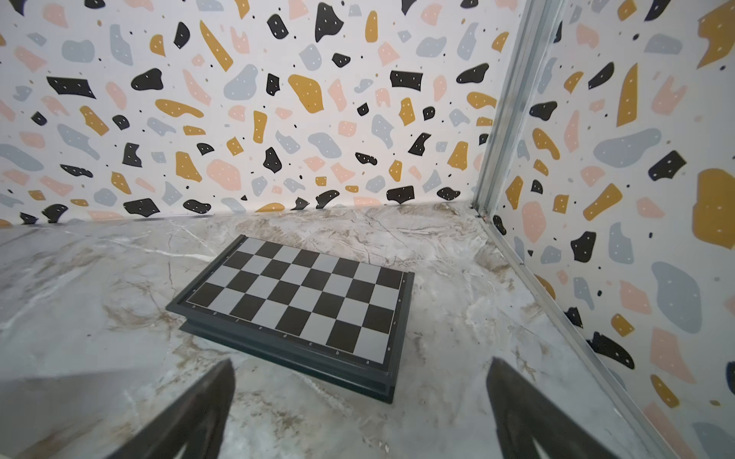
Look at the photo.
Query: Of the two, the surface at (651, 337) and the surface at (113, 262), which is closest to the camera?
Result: The surface at (651, 337).
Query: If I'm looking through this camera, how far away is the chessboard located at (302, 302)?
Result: 27.7 cm.
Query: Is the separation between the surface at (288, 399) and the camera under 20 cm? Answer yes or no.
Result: No.
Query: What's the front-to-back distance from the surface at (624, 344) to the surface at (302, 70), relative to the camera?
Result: 9.9 cm.
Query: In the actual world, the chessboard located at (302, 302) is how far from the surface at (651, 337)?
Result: 36.7 cm.
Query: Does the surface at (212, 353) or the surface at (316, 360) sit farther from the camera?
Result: The surface at (212, 353).
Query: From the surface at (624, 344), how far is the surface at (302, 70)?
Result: 53.1 cm.
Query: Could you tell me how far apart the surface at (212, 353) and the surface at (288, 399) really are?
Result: 10.0 cm.
